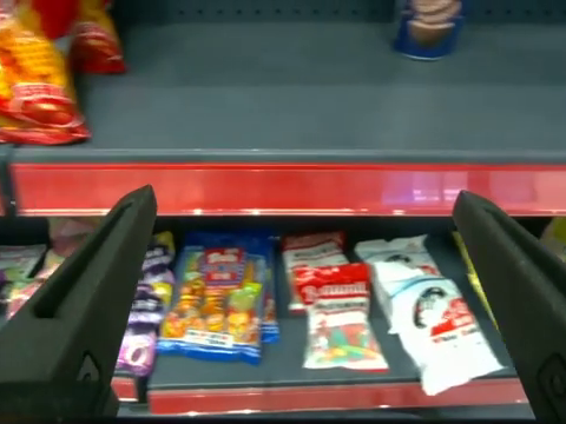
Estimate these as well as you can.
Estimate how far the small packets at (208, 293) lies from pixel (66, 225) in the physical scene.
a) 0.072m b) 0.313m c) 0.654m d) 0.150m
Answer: b
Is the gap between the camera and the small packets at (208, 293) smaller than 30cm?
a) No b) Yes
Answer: a
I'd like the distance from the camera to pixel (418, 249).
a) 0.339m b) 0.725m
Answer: b
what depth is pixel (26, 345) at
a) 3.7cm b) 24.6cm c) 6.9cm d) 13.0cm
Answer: c
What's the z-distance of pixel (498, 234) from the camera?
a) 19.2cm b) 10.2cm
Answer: b
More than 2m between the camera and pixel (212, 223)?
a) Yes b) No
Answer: b
